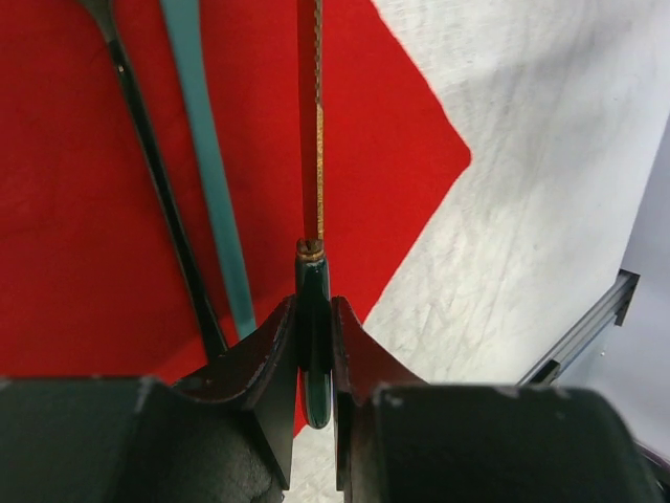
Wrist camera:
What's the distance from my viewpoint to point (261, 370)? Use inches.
I'd say 3.2 in.
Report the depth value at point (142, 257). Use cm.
It's about 12.5 cm away.
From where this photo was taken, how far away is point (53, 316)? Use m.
I'd estimate 0.115 m.
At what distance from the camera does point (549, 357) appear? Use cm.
Depth: 46.4 cm.
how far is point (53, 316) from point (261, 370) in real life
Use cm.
roughly 7.3 cm
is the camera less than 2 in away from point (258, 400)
no
